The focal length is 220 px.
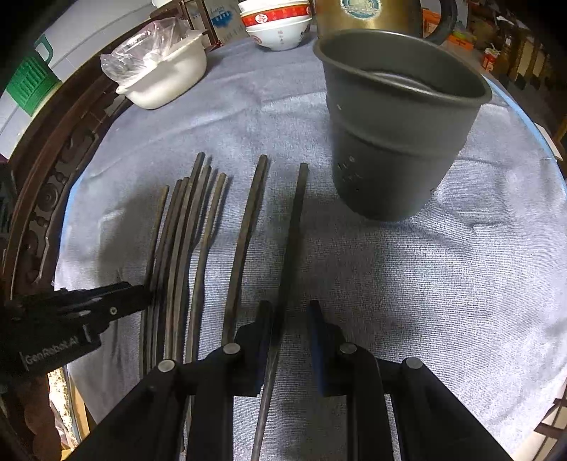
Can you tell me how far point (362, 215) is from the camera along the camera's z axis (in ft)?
0.452

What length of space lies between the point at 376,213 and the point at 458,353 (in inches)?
4.32

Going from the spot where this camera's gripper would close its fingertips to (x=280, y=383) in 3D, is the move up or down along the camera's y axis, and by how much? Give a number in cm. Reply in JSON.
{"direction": "down", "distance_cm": 4.6}

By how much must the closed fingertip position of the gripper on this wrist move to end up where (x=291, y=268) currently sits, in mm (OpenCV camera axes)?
(2, -25, 8)

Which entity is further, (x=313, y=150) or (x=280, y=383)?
(x=313, y=150)

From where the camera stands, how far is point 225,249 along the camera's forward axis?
15.0cm

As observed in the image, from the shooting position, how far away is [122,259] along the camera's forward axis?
0.576 feet

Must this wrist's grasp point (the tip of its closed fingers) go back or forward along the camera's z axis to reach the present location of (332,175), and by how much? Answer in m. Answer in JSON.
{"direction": "forward", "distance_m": 0.022}

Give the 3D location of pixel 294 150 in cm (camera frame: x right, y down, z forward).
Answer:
(0.6, -8.3, 16.9)

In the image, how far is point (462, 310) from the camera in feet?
0.340

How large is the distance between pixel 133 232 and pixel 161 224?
0.152 feet

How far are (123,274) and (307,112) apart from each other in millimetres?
240

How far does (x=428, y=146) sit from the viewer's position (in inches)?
2.61

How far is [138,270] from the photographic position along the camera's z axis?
0.542 feet

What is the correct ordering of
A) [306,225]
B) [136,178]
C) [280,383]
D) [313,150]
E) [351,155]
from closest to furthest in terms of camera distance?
[351,155] → [280,383] → [306,225] → [313,150] → [136,178]

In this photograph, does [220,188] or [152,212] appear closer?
[220,188]

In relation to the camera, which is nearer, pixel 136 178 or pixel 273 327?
pixel 273 327

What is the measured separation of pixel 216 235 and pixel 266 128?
0.113 metres

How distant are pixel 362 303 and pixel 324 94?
0.210 metres

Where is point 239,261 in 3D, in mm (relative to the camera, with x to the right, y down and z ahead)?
(-32, 8, 144)

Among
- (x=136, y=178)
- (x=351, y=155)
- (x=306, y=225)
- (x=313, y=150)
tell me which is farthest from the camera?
(x=136, y=178)

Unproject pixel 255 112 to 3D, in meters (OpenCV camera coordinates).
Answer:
(-0.034, -0.147, 0.198)

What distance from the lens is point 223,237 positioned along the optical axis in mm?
155

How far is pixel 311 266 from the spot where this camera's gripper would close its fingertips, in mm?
30

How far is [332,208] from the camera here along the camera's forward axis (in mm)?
145

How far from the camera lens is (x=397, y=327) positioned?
0.112m

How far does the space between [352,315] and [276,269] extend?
55mm
